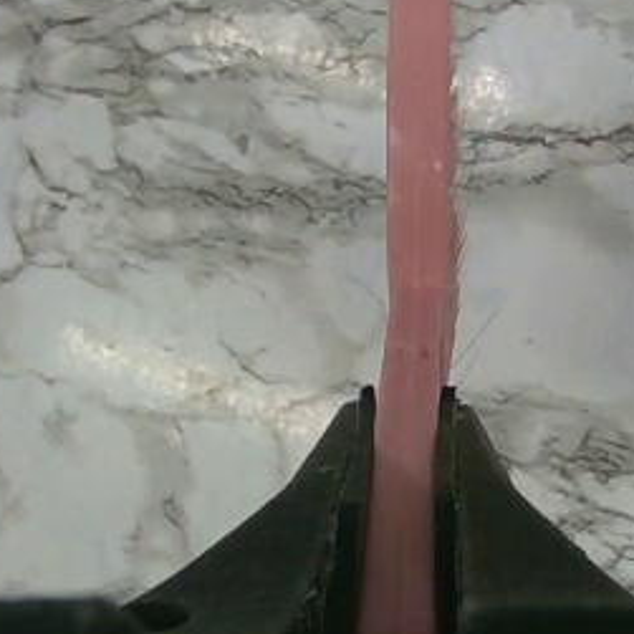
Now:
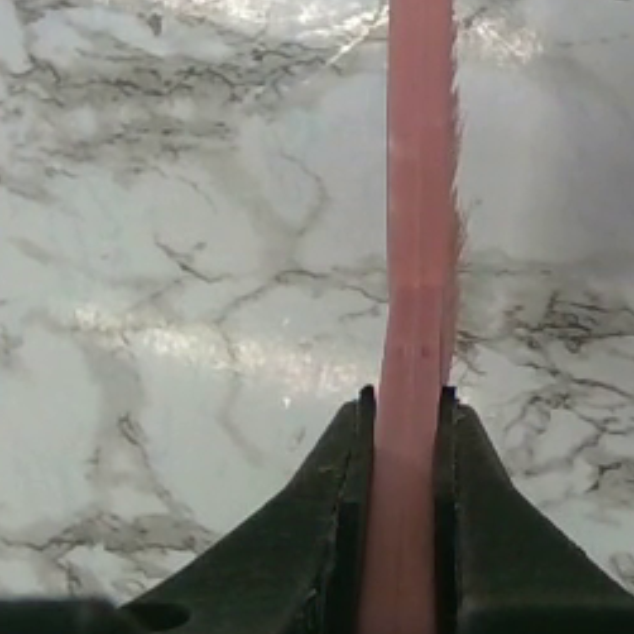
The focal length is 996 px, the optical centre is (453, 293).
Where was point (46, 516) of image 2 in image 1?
[79, 584]
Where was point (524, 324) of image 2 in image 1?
[558, 454]
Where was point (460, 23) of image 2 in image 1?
[530, 180]
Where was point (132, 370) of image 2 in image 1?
[182, 456]
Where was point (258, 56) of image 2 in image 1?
[338, 186]
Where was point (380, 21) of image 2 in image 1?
hidden
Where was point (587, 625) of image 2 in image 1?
on the gripper
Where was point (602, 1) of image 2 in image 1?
out of view
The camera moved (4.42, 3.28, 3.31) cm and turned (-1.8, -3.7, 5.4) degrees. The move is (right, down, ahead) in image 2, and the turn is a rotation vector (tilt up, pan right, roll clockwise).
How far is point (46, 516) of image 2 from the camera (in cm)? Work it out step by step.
Match in image 1: (79, 584)
Lens distortion: small
Without the rotation = (79, 584) rotated by (1.8, 3.7, -5.4) degrees = (180, 575)
Shift in x = 180 - 46 = 134 px
Pixels from centre = 180 - 453 = -273 px
Depth = (focal length * move right - pixels from centre * move ahead) / shift = (996 * 4.42 - (-273) * 3.31) / 134 = (4402.32 - (-903.63)) / 134 = 5305.95 / 134 = 39.6 cm
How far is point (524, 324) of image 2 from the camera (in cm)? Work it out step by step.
Match in image 1: (558, 454)
Lens distortion: small
Without the rotation = (558, 454) rotated by (1.8, 3.7, -5.4) degrees = (636, 410)
Shift in x = 636 - 524 = 112 px
Pixels from centre = 636 - 453 = 183 px
Depth = (focal length * move right - pixels from centre * move ahead) / shift = (996 * 4.42 - 183 * 3.31) / 112 = (4402.32 - 605.73) / 112 = 3796.59 / 112 = 33.9 cm
